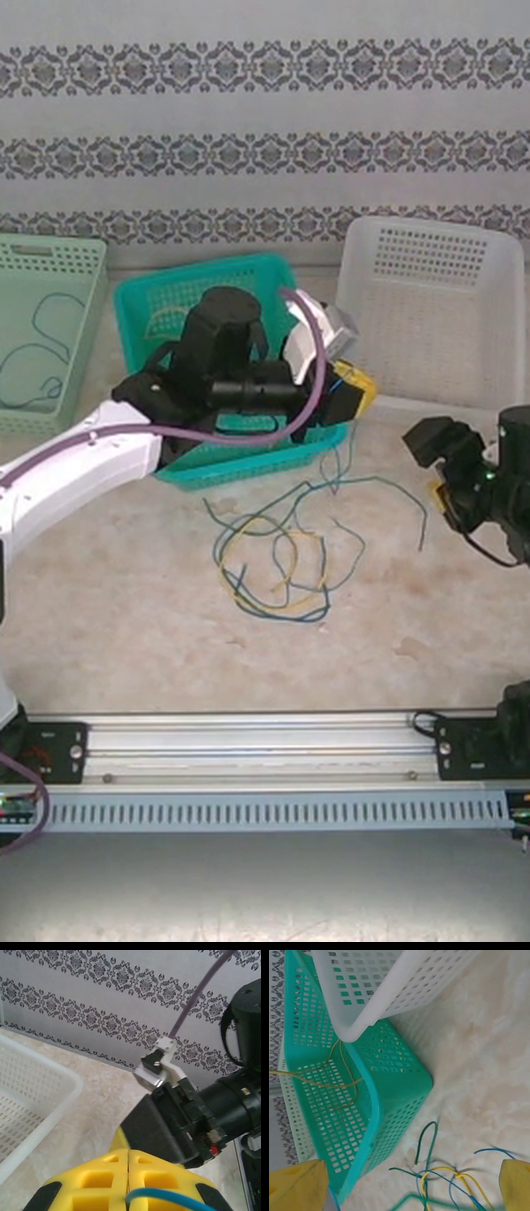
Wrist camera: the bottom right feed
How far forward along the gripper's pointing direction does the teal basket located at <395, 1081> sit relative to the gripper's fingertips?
147 millimeters
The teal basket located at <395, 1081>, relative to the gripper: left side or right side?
Left
